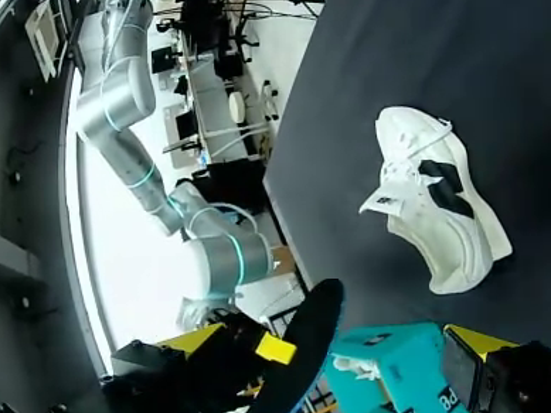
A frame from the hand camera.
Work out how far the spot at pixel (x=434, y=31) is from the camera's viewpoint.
Approximately 324 mm
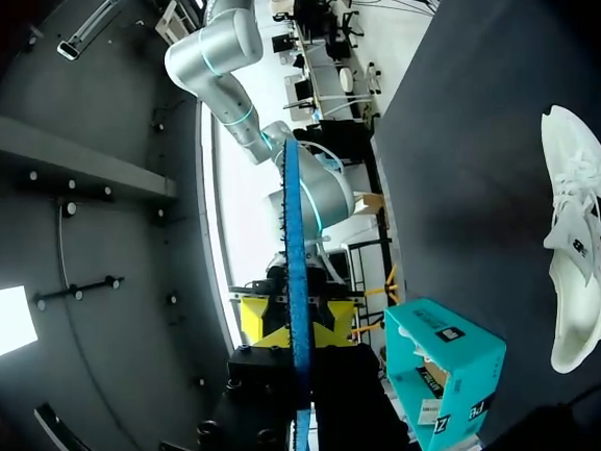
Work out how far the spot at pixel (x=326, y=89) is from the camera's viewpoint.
Approximately 3322 mm
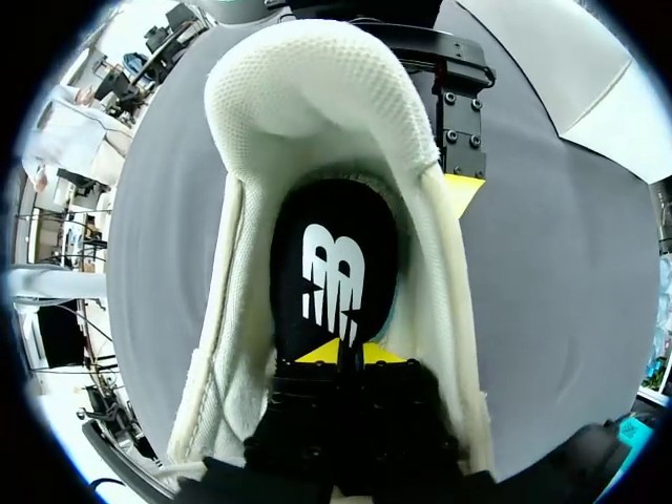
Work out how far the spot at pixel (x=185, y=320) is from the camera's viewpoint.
Approximately 158 mm
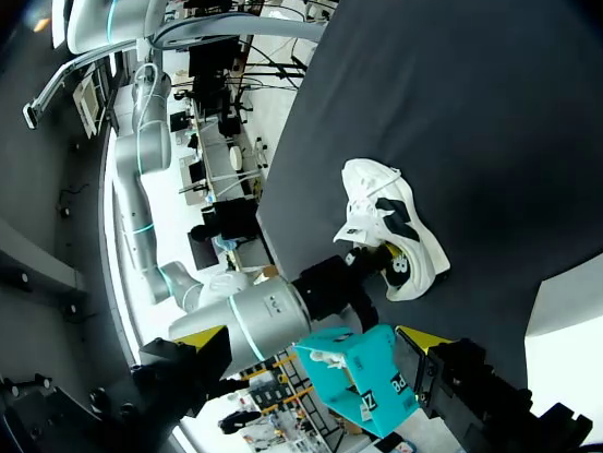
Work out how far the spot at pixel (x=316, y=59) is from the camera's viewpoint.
Approximately 485 mm
